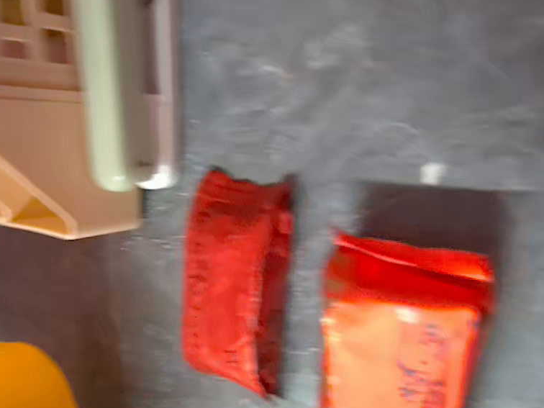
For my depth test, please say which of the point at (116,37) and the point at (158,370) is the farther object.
The point at (158,370).
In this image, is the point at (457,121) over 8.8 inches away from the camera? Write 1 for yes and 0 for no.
0
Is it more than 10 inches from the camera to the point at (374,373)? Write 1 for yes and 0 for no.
0
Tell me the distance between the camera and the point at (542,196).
6.1 inches.
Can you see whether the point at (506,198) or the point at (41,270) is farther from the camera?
The point at (41,270).
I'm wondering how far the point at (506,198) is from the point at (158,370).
8.3 inches.
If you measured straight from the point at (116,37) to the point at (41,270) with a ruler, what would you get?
8.9 inches.
